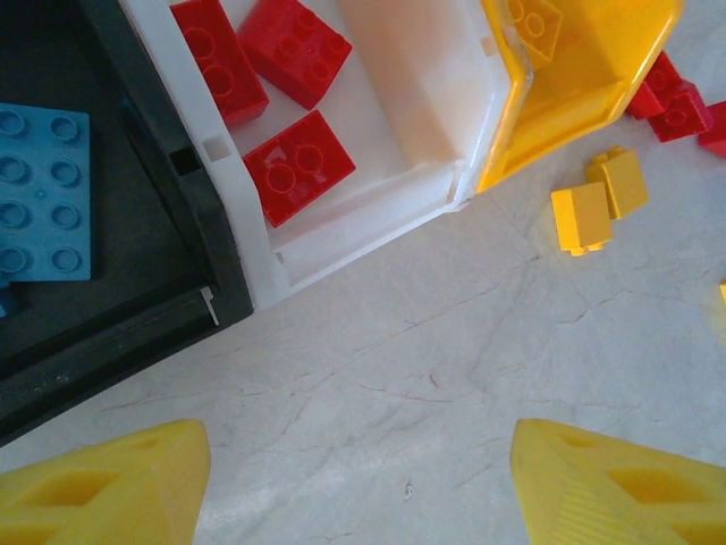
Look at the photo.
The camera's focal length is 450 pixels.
### Suppose a half-photo thumbnail must exclude the part of the yellow bin seen at (591,50). Which half, right or left, should it show?
left

### If the camera's view of one object were obstructed by the other after lining them up, which would be getting obstructed, the yellow brick seen at (581,207) or the blue brick seen at (43,142)?
the yellow brick

### A curtain drawn sideways across the camera's view hides the yellow brick seen at (581,207) sooner than the blue brick seen at (43,142). Was it drawn from the right or left?
right

### In the camera's image, would moving the yellow brick seen at (581,207) straight to the right head it toward the blue brick seen at (43,142)?
no

### Scanning this image right to left, as in Arabic, would you reach the yellow bin seen at (591,50) before or after the centre?
before

